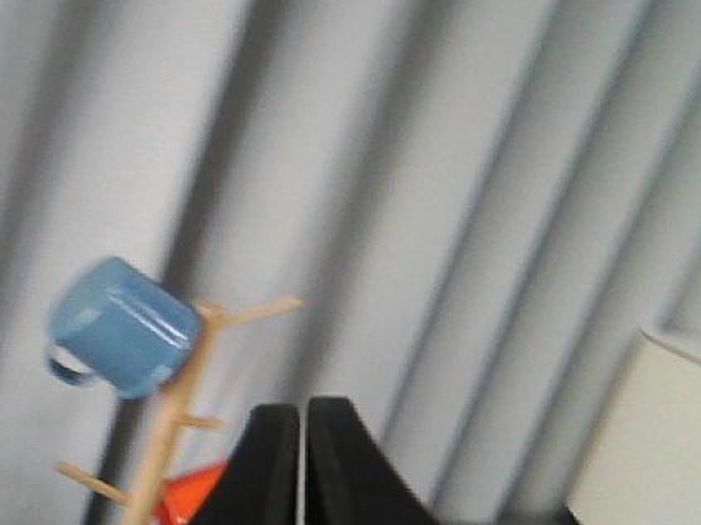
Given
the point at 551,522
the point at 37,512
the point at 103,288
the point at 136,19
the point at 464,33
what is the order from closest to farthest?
the point at 103,288 < the point at 136,19 < the point at 37,512 < the point at 464,33 < the point at 551,522

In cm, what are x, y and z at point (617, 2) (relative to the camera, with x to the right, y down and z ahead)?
(24.4, -23.8, 75.5)

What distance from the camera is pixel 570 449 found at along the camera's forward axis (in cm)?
96.3

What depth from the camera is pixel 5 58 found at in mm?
525

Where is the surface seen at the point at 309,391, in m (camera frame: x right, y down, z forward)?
(-0.038, 0.117, 0.737)

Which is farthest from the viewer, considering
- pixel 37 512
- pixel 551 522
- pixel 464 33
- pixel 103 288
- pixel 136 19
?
pixel 551 522

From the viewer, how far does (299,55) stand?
0.632 m

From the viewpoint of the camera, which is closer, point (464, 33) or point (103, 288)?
point (103, 288)

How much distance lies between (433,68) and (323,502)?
63.6 cm

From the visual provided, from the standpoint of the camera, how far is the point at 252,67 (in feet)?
2.047

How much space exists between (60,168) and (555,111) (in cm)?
45.2

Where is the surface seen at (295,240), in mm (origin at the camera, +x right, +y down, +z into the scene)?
(-46, -18, 674)

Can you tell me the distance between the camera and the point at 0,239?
0.565 meters

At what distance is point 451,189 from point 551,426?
354mm

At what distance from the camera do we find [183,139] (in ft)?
1.951

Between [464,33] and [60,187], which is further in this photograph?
[464,33]

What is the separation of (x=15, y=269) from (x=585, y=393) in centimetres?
63.5

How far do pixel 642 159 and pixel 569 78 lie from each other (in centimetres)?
13.2

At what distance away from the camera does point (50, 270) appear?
583mm

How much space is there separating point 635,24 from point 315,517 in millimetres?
776

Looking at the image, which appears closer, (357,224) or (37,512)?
(37,512)

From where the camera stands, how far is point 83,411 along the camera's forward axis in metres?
0.633

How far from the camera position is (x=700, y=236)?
0.911 meters
